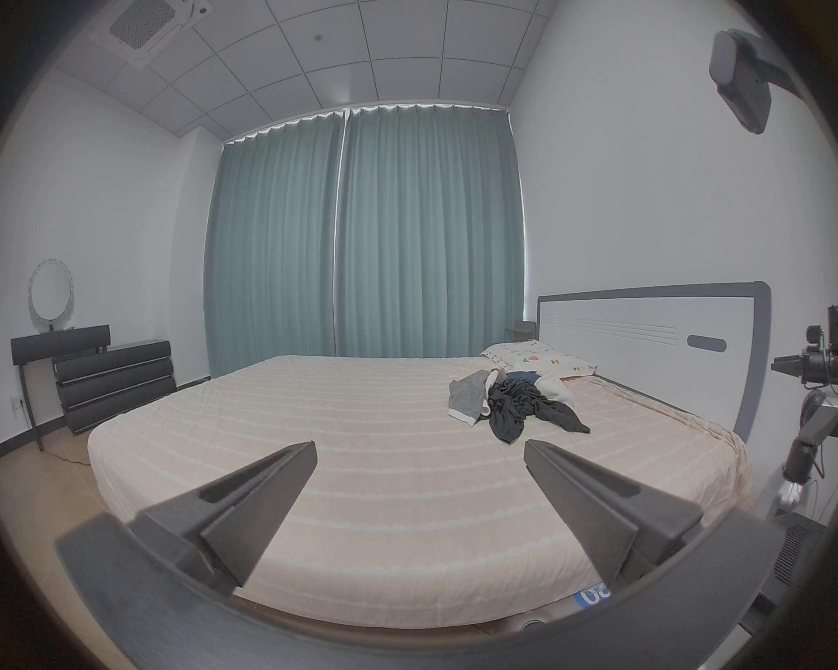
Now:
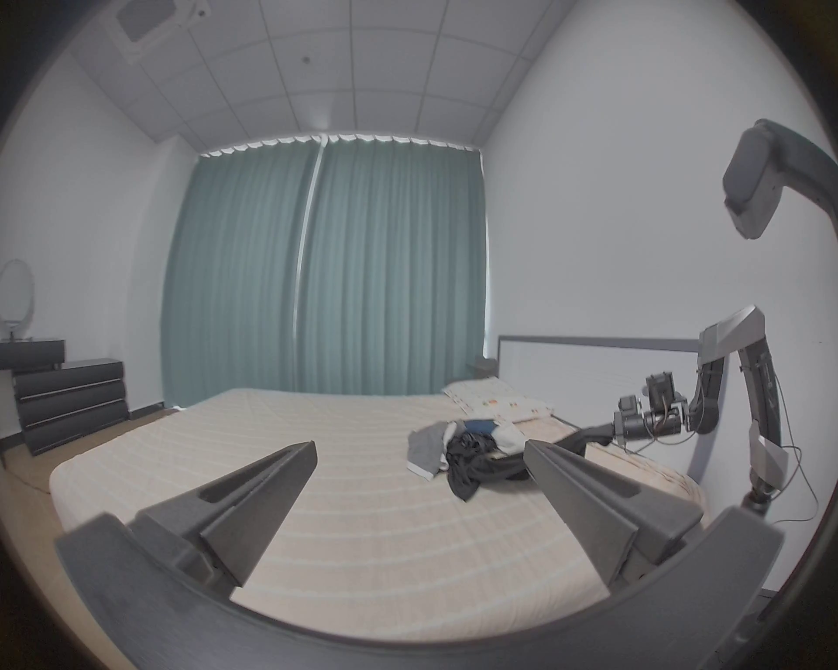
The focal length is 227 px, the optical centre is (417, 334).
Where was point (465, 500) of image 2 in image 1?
[509, 443]
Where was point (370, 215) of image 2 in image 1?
[401, 182]
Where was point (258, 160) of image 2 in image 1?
[283, 140]
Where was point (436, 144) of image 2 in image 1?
[461, 106]
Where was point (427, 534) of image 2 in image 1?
[470, 471]
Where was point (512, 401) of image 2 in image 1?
[553, 358]
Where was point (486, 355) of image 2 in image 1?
[525, 318]
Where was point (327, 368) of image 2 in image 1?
[367, 334]
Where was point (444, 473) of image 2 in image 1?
[486, 418]
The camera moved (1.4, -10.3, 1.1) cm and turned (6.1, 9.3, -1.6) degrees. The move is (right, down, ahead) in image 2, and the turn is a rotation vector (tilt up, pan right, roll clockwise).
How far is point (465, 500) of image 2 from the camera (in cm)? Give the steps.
Same point in image 1: (509, 443)
Lens distortion: too large to triangulate
Depth ≈ 52.4 cm
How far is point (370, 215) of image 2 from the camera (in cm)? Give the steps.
Same point in image 1: (401, 182)
Lens distortion: too large to triangulate
Depth ≈ 189.8 cm
